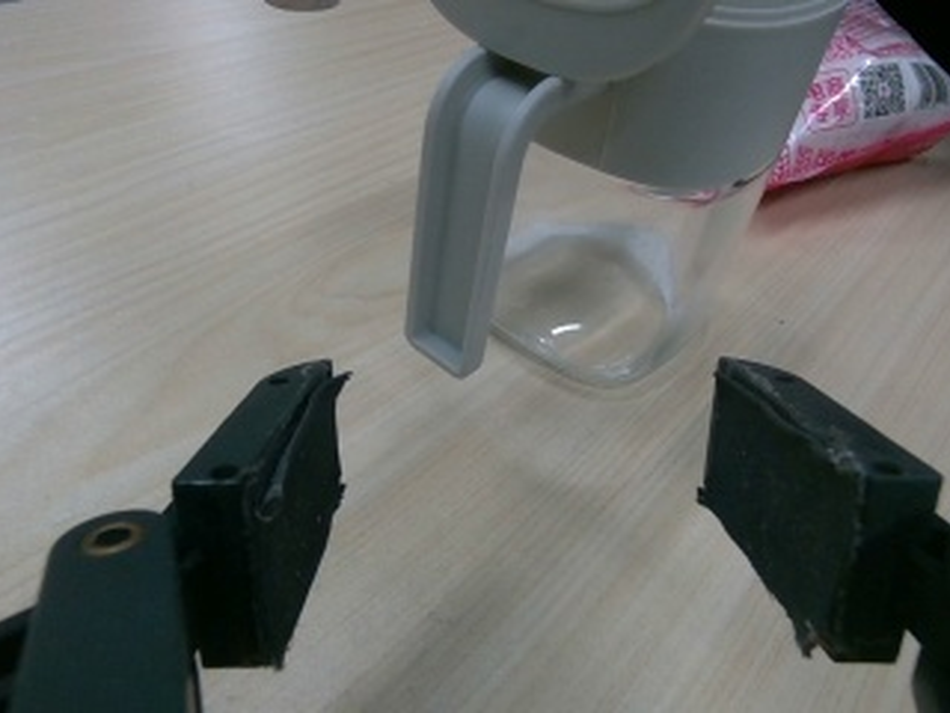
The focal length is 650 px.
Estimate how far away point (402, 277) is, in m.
0.22
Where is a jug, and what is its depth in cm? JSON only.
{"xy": [624, 99], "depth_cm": 13.3}
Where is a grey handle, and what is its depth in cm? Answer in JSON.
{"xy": [494, 99], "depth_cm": 12.5}
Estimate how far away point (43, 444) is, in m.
0.16
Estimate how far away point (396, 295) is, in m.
0.21
